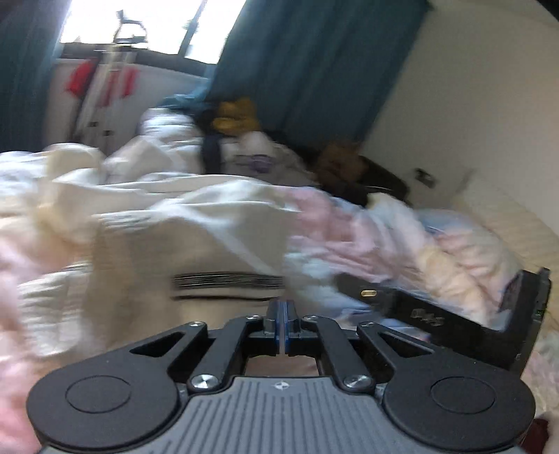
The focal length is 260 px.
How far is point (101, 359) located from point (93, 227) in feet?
0.576

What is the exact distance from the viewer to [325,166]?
1.773 metres

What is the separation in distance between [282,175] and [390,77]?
4.831ft

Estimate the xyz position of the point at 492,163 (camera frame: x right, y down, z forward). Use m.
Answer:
(1.300, -0.483, 1.165)

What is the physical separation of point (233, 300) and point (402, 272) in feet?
1.849

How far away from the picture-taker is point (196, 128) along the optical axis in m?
1.105

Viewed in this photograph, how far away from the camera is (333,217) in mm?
688

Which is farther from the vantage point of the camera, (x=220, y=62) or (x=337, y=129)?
(x=337, y=129)

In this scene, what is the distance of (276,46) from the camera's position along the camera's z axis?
1.260 meters

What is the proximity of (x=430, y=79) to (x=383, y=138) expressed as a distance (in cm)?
67.0

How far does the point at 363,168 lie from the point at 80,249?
5.768 feet

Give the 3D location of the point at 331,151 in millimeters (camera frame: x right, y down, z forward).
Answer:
(350, -633, 1725)

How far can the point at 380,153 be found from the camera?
1.933 metres

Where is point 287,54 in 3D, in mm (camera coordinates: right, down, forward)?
(39, -1167, 1324)

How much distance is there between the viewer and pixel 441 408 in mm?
45

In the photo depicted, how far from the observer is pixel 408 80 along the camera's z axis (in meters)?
1.663

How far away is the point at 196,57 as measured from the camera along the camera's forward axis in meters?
1.294

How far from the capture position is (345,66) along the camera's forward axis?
5.034 feet

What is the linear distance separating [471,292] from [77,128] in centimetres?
131.6

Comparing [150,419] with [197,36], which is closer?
[150,419]

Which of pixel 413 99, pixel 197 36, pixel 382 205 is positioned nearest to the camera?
pixel 382 205

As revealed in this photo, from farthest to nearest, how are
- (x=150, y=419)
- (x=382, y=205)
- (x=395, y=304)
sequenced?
(x=382, y=205) → (x=395, y=304) → (x=150, y=419)

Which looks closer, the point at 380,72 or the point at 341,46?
the point at 341,46
